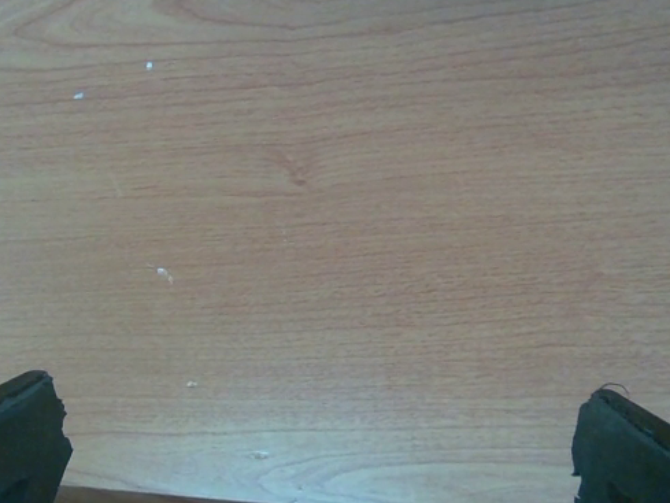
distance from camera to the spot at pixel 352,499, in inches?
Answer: 8.2
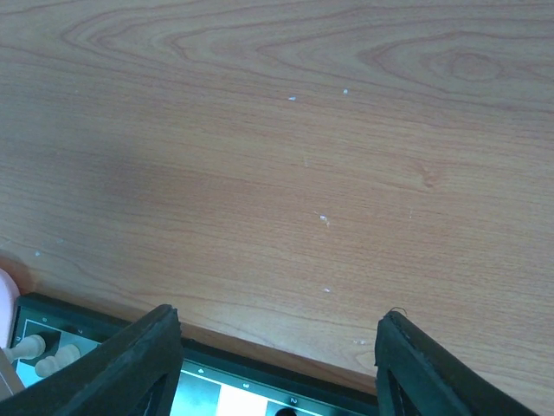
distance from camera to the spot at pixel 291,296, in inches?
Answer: 9.0
